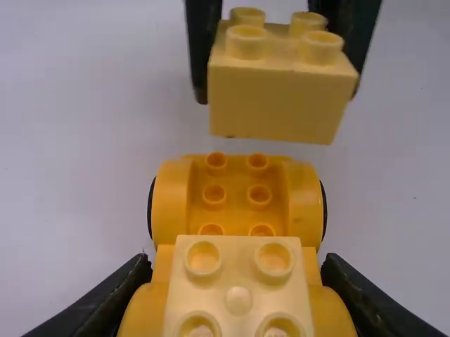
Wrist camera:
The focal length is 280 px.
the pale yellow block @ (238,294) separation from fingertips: 1.5in
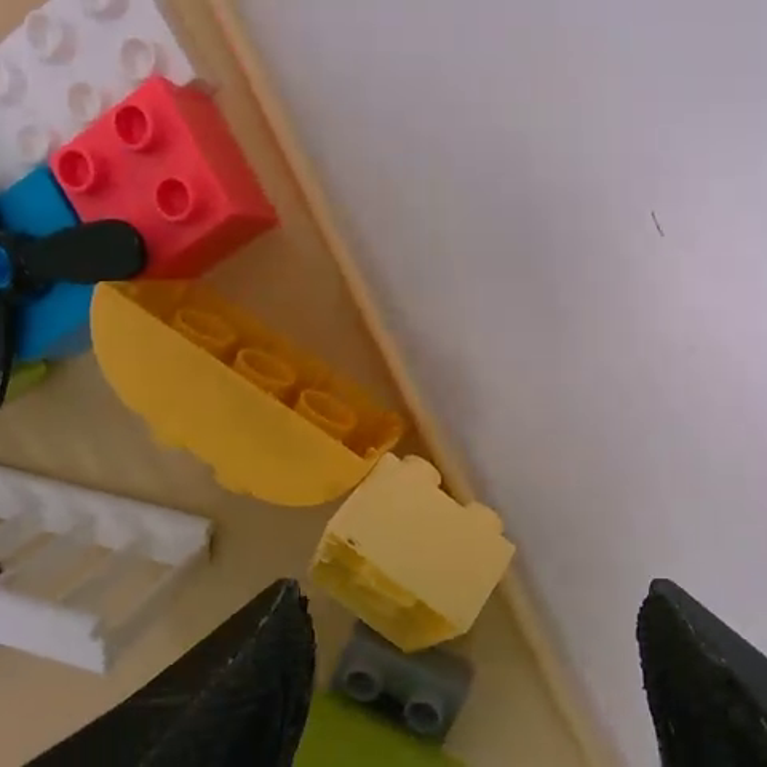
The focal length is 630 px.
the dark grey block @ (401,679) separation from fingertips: 2.3in
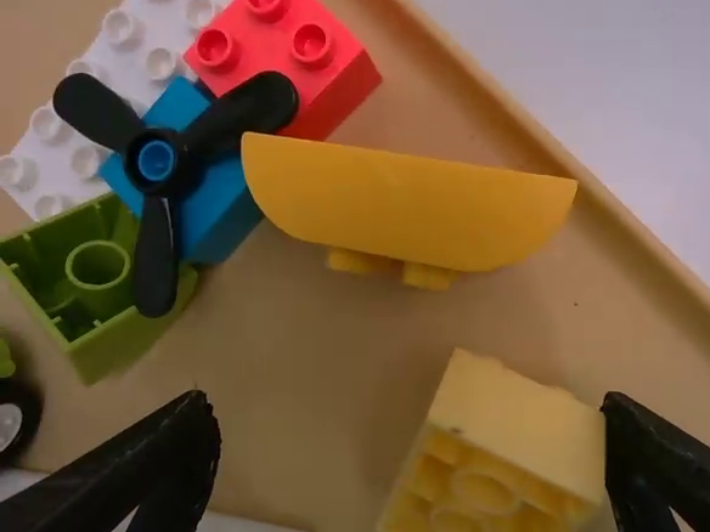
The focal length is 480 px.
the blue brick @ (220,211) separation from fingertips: 2.4in
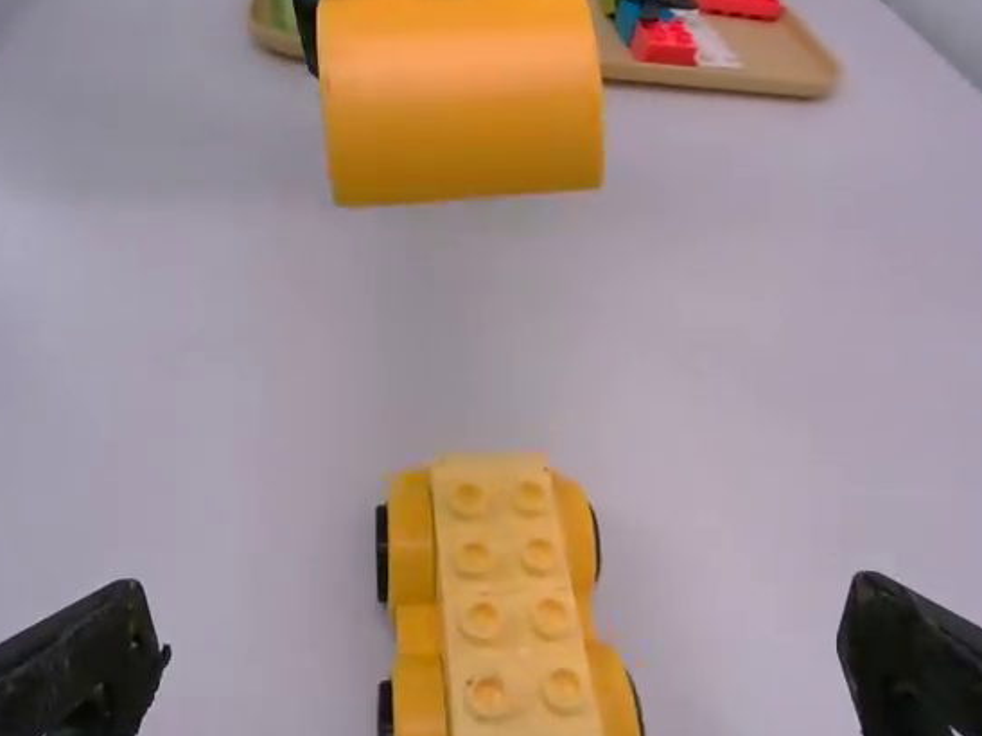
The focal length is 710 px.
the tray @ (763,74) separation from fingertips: 17.3in
